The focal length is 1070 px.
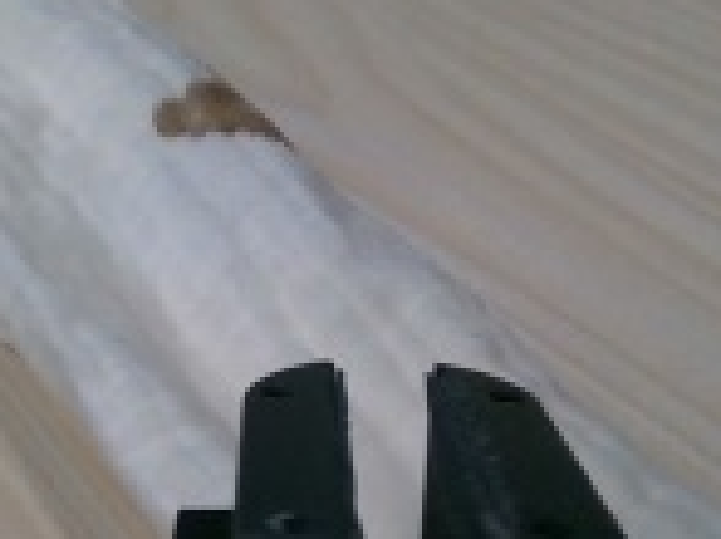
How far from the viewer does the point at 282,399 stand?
95mm

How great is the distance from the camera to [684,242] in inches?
8.13

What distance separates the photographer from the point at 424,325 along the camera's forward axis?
17.2 centimetres

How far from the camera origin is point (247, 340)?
0.571 ft

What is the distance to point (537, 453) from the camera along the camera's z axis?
0.086 metres

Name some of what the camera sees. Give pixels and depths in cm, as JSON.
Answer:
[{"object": "cloth", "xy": [95, 203], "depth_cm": 19.9}]

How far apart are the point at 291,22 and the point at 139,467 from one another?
13.6 centimetres

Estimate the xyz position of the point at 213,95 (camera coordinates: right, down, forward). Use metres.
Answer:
(-0.029, -0.034, 0.213)

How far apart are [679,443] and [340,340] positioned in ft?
0.190

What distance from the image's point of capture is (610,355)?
19.0 centimetres

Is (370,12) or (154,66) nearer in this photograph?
(154,66)

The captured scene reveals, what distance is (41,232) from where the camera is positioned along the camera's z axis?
0.199m

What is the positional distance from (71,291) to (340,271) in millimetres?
50

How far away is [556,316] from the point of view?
19.7 centimetres

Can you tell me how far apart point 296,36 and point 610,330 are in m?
0.111

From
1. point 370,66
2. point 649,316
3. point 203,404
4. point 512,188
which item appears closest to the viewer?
point 203,404

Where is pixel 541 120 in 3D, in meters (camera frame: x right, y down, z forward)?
(0.038, -0.031, 0.233)

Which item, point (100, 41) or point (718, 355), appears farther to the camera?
point (100, 41)
